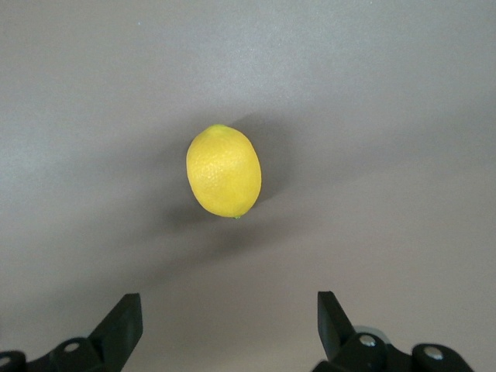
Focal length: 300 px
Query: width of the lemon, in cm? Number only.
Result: 6.5
